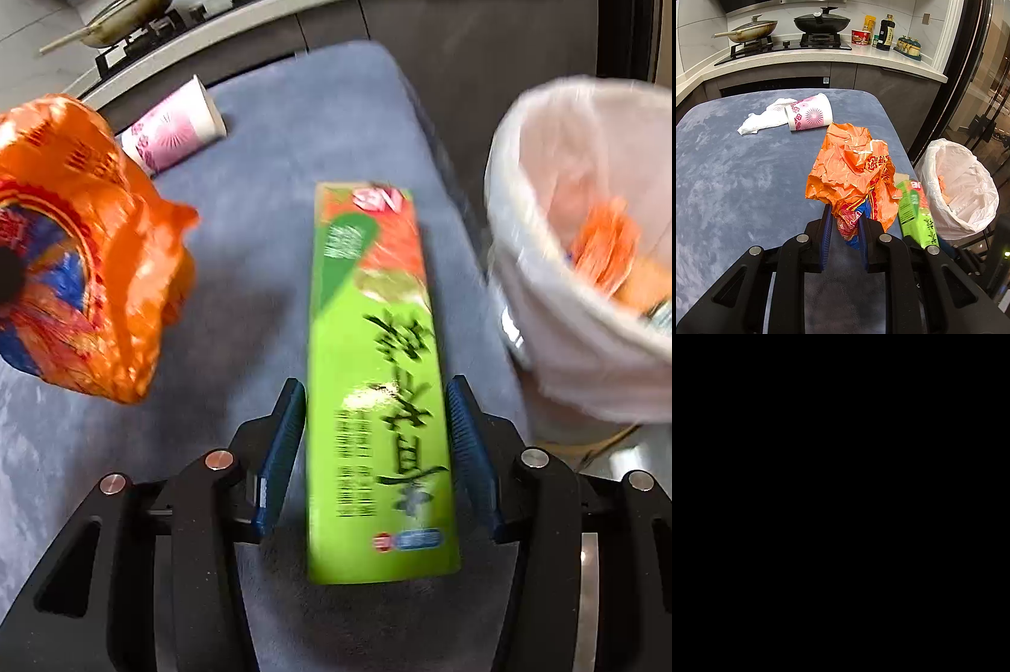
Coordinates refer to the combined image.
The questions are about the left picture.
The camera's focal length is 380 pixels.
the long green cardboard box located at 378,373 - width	38 mm
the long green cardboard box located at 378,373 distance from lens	103 mm
